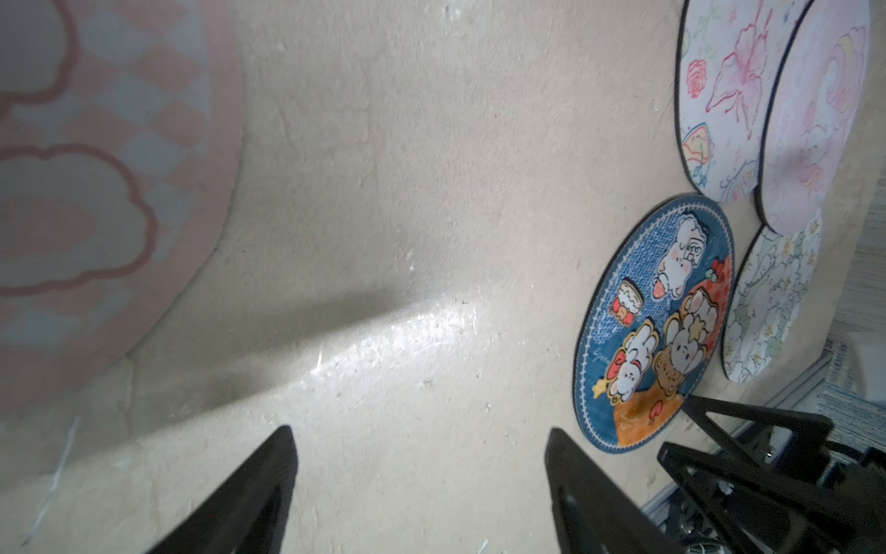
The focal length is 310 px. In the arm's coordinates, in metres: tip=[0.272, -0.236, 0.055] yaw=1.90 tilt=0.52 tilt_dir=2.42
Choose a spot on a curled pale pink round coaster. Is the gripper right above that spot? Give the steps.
Curled pale pink round coaster: at (121, 89)
Where the gripper would land: (390, 378)
Error right in the picture ≈ -0.068 m
Error up in the picture ≈ 0.095 m
Picture right, in the arm's axes = (cos(yaw), sin(yaw)) = (cos(1.90), sin(1.90)) = (-0.323, 0.946)
Picture up, in the arm's axes = (-sin(yaw), cos(yaw)) = (-0.946, -0.323)
Move = error right × picture right + error up × picture up = -0.068 × (-0.323, 0.946) + 0.095 × (-0.946, -0.323) = (-0.068, -0.095) m
New position = tip + move = (0.272, -0.236) + (-0.068, -0.095) = (0.204, -0.331) m
Length of the move = √((-0.068)² + (-0.095)²) = 0.117 m
Lined up (within 0.02 m)? 0.117 ≥ 0.02, so no
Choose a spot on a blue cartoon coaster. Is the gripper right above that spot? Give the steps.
Blue cartoon coaster: at (656, 312)
Where the gripper would land: (390, 378)
Error right in the picture ≈ 0.189 m
Error up in the picture ≈ -0.003 m
Picture right, in the arm's axes = (cos(yaw), sin(yaw)) = (cos(1.90), sin(1.90)) = (-0.323, 0.946)
Picture up, in the arm's axes = (-sin(yaw), cos(yaw)) = (-0.946, -0.323)
Move = error right × picture right + error up × picture up = 0.189 × (-0.323, 0.946) + (-0.003) × (-0.946, -0.323) = (-0.058, 0.180) m
New position = tip + move = (0.272, -0.236) + (-0.058, 0.180) = (0.214, -0.056) m
Length of the move = √((-0.058)² + 0.180²) = 0.189 m
Lined up (within 0.02 m)? 0.189 ≥ 0.02, so no
